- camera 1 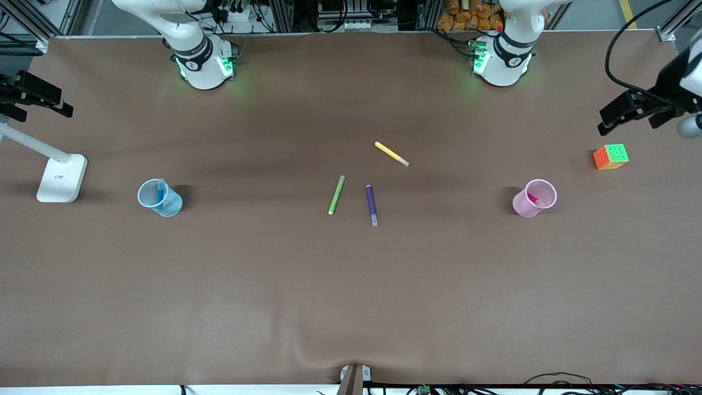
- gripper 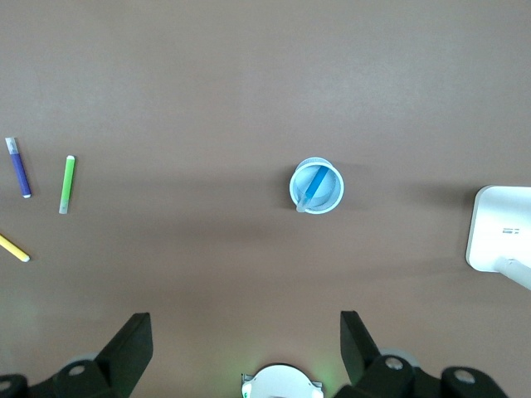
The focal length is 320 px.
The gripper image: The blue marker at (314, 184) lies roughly 43 cm from the fingertips.
